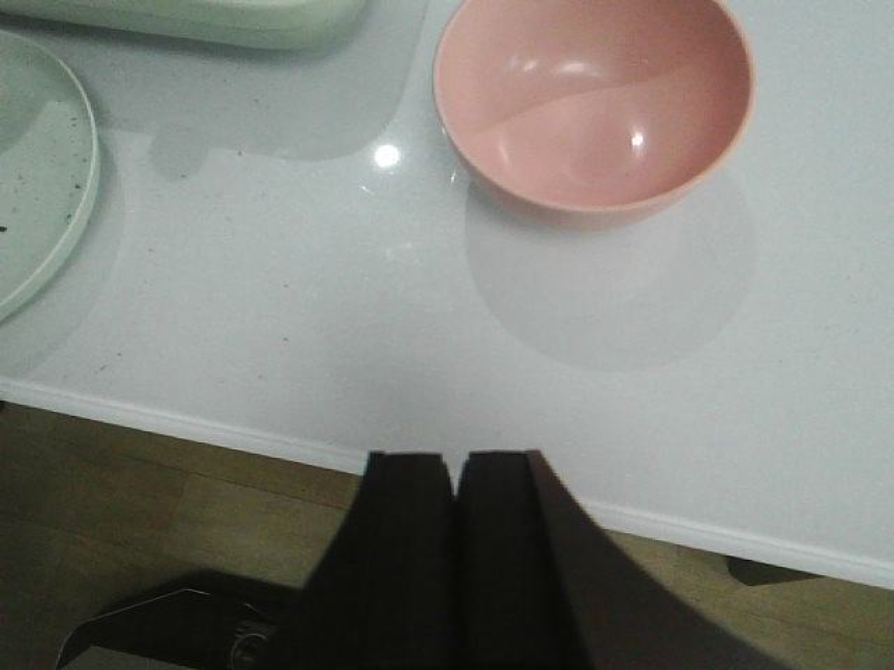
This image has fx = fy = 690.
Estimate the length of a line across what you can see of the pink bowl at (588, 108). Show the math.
Physical size ~ 12.6 cm
Edges: (439, 110), (749, 110)
Size in the image = 749 - 439 = 310 px
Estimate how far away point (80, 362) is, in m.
0.324
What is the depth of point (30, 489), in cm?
109.0
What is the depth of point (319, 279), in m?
0.332
